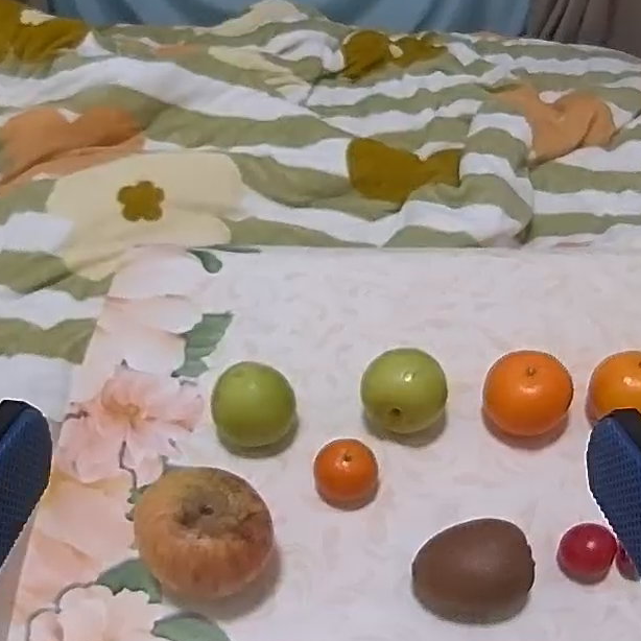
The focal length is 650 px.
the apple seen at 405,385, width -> roughly 2.1 in
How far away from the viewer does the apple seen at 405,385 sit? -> That's 14.7 in.
